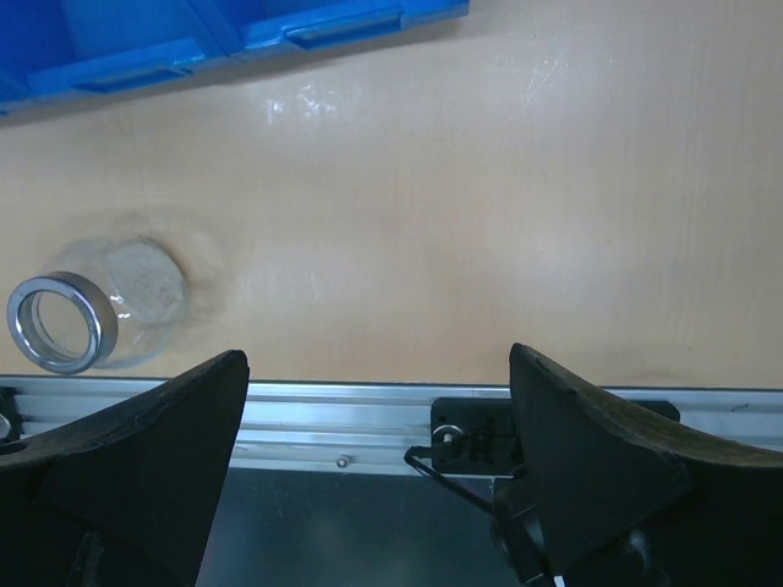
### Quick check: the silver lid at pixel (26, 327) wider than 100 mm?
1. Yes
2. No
2

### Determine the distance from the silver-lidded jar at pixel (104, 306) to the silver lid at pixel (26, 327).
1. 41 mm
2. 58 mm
2

